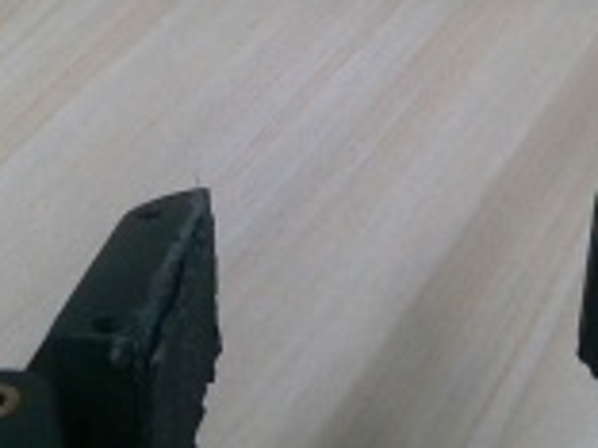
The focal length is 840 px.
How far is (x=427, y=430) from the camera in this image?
0.15 meters

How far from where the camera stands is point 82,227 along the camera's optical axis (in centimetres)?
16.4

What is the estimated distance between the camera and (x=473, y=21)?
7.45 inches

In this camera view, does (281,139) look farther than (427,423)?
Yes

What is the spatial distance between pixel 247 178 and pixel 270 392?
4.4 centimetres

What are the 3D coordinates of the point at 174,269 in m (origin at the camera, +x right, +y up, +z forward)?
(-0.012, -0.005, 0.085)

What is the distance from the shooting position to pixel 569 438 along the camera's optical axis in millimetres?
149

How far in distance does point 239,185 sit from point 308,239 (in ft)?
0.06

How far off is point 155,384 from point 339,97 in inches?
4.53

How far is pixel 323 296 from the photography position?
15.9cm

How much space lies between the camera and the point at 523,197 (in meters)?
0.17

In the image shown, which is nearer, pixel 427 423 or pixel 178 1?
pixel 427 423

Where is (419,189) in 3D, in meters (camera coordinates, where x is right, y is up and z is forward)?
(0.025, 0.007, 0.170)

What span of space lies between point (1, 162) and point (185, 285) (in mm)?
98

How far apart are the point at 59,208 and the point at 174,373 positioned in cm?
9.4

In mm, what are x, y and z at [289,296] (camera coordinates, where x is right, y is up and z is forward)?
(-2, -14, 159)

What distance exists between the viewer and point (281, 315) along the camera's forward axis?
15.7cm

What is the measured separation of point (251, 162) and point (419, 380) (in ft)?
0.18

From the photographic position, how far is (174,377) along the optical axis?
8.0cm

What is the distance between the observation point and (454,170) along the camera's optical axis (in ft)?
0.56
